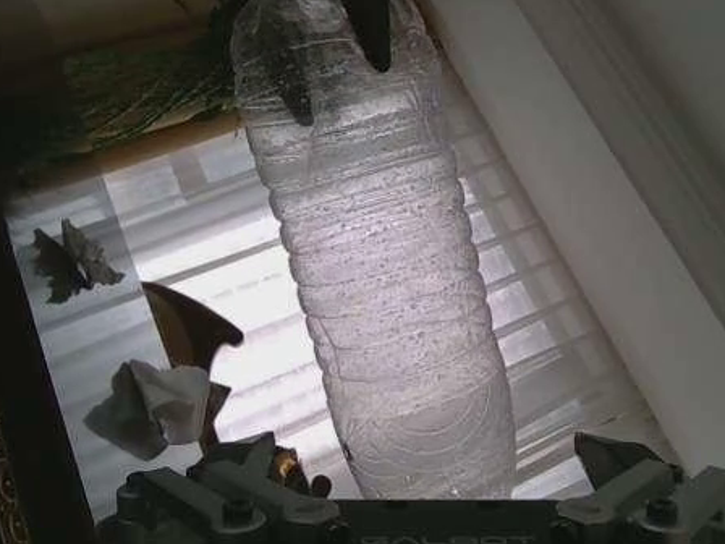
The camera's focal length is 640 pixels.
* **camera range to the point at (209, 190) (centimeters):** 291
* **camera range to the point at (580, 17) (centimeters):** 222
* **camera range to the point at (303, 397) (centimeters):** 257
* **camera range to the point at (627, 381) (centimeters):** 268
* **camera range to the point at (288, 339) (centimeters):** 266
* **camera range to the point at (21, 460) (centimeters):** 32
